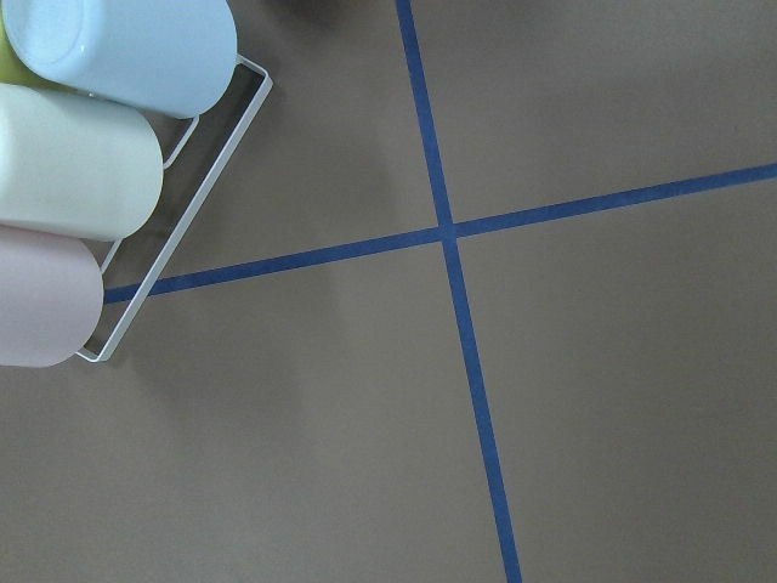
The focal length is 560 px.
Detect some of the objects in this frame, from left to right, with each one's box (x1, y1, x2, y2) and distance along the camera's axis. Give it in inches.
yellow cup: [0, 17, 64, 89]; 10.0 in
light blue cup: [1, 0, 237, 118]; 10.8 in

